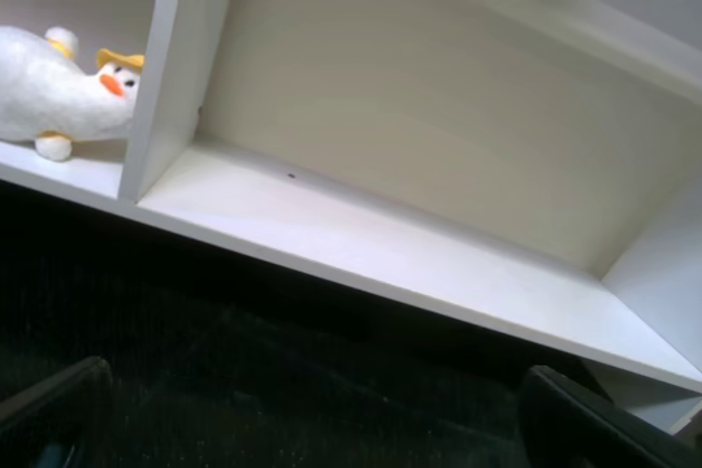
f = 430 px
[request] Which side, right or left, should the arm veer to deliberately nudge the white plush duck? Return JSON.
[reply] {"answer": "left"}
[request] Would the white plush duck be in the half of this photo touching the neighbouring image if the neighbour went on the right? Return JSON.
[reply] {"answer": "no"}
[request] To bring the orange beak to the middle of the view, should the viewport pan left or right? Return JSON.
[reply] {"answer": "left"}
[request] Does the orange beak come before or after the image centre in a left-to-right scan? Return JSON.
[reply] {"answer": "before"}
